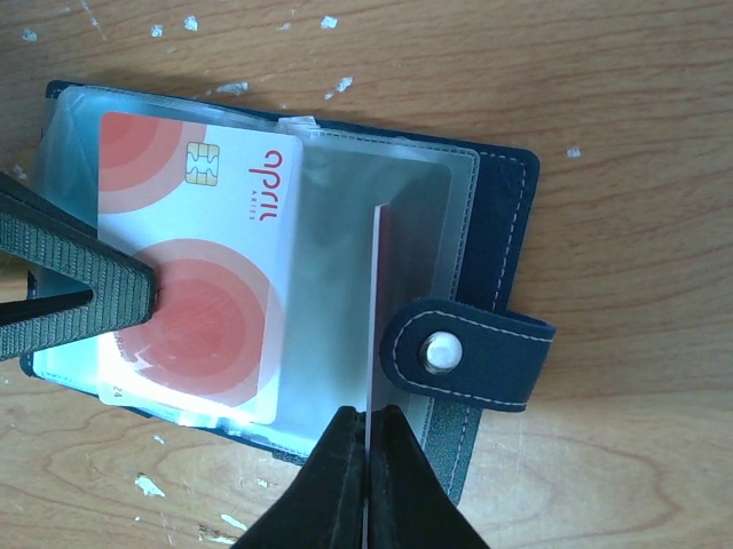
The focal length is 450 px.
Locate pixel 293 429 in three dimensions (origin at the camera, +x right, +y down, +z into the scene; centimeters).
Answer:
(-2.1, 4.6, 13.1)

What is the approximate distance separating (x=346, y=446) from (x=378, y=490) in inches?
0.44

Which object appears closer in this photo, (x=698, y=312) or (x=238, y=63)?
(x=698, y=312)

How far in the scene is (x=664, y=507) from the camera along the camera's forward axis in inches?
4.53

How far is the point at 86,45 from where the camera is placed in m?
0.147

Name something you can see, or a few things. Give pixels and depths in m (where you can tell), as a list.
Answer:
- upright card (375, 297)
- flat card (212, 229): 0.125 m
- clear sleeves (378, 195)

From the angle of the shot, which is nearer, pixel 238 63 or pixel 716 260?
pixel 716 260

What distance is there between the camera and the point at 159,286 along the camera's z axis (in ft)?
0.418

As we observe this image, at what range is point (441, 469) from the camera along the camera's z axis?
125 mm

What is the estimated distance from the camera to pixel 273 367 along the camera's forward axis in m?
0.128

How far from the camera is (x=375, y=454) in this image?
0.070 metres

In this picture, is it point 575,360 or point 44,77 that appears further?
point 44,77

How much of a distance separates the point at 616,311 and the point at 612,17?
72 mm

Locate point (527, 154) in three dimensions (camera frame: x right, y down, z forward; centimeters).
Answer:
(4.1, -3.0, 11.3)

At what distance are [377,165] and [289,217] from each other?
28 mm

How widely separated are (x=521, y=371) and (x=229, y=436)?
9.1cm

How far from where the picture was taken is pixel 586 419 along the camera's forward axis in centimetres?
11.8

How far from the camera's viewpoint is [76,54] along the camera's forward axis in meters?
0.148
